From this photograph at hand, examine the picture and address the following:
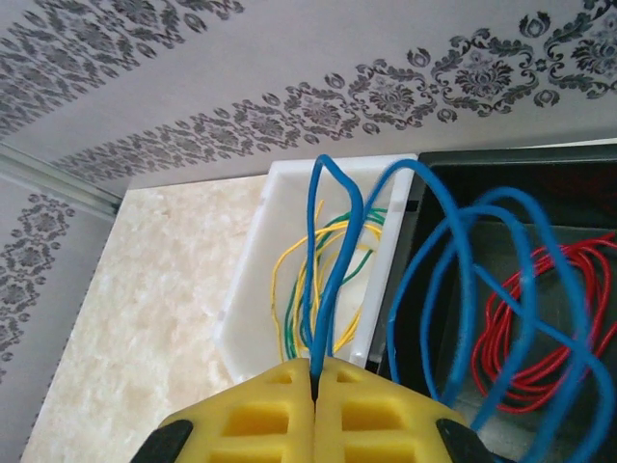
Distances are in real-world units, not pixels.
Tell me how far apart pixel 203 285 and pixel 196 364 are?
0.083 metres

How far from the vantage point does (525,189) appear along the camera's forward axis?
205 millimetres

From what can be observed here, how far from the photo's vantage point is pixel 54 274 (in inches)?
24.31

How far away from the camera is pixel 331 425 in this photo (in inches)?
2.45

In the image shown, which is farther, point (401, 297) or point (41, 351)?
point (41, 351)

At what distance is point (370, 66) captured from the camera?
240 millimetres

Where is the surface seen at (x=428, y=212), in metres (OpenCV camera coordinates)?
(0.067, -0.013, 0.214)

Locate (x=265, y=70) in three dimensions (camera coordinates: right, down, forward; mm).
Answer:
(-31, -116, 267)

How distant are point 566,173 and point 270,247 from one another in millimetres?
192

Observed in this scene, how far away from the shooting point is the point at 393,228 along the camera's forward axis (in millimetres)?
214

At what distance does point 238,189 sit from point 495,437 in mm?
342

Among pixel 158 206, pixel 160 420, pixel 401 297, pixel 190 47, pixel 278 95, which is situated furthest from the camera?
pixel 158 206

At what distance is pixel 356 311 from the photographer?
0.288m

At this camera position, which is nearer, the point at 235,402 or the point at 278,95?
the point at 235,402

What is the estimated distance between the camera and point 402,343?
0.204 metres

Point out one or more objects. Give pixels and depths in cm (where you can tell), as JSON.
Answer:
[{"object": "black bin", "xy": [501, 183], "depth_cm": 20.7}, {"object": "red coil", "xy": [525, 381], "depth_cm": 20.2}, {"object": "blue wire", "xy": [318, 339]}]

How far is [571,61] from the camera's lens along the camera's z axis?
200 millimetres

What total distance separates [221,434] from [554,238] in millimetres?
238
